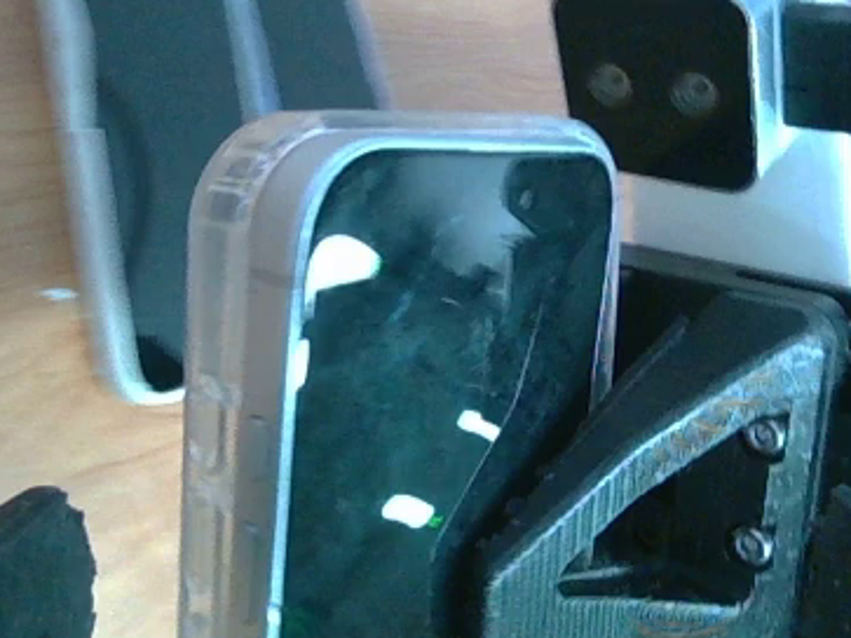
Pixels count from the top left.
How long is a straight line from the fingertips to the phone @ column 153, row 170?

0.210 m.

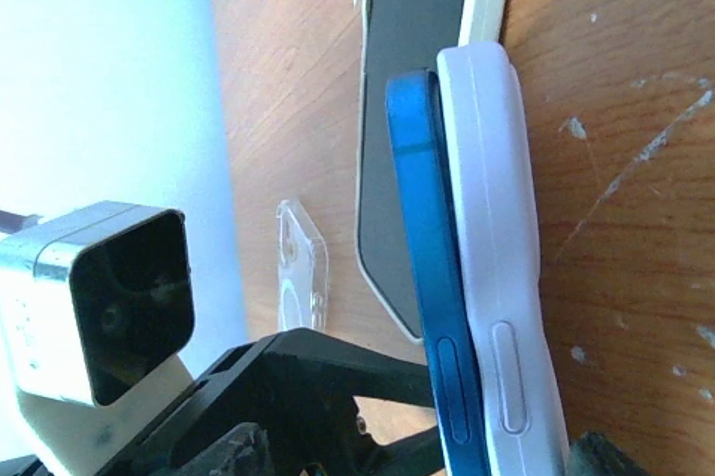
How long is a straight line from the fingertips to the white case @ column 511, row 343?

0.024 m.

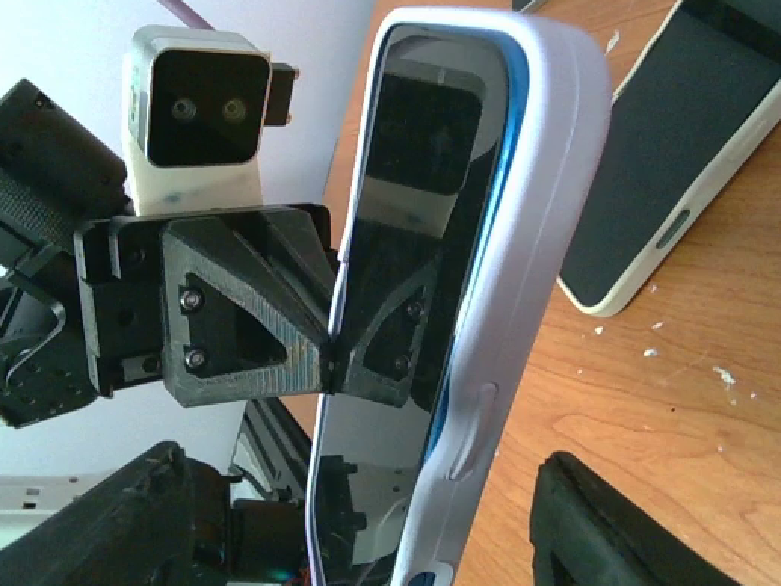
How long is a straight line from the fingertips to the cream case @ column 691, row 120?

0.214 m.

